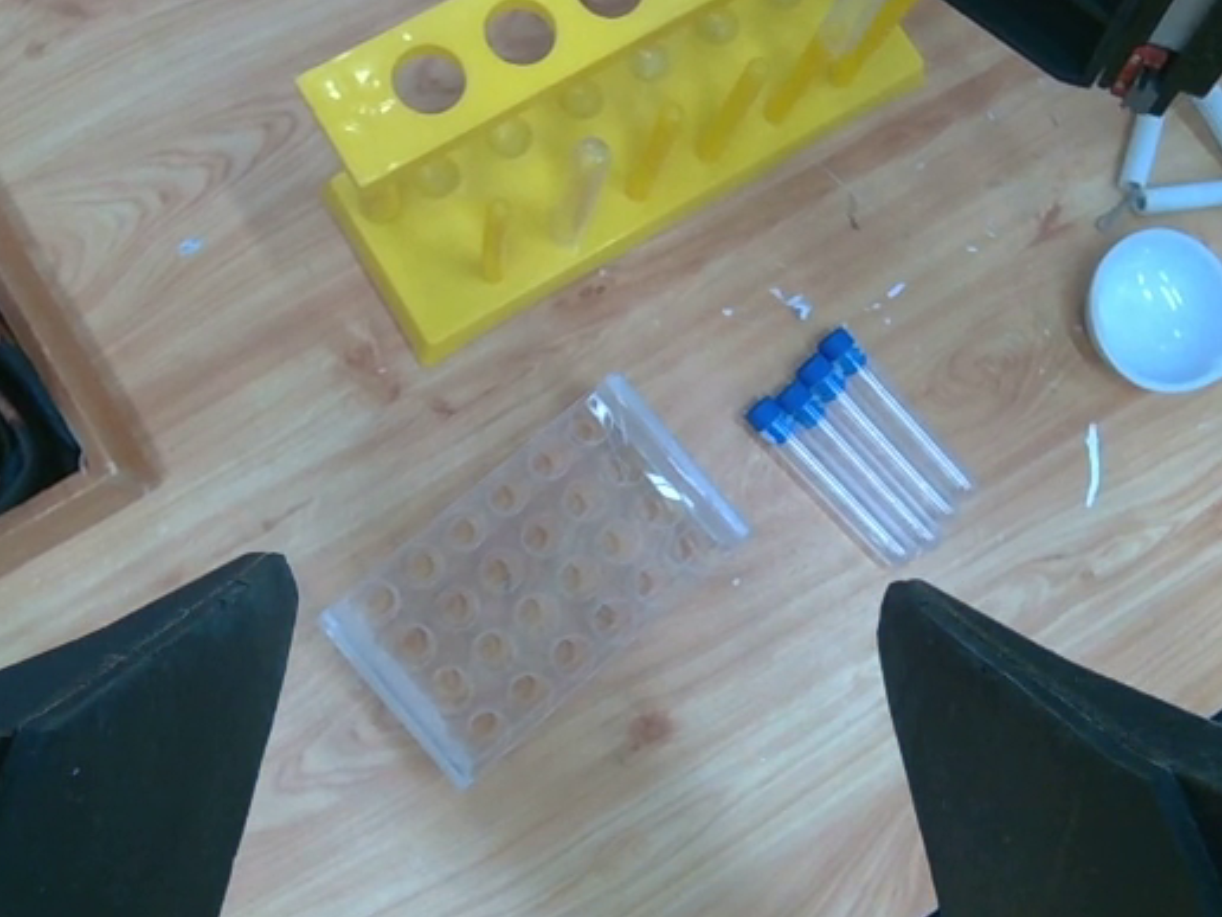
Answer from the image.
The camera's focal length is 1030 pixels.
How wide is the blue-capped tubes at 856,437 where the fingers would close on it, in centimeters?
5.0 cm.
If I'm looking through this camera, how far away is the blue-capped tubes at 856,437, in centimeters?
39.8 cm.
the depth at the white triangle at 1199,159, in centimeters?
43.3 cm.
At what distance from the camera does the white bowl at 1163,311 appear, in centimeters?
40.6 cm.
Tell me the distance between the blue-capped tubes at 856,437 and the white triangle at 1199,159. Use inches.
7.9 in.
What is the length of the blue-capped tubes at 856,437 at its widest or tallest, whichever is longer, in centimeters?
8.6 cm.
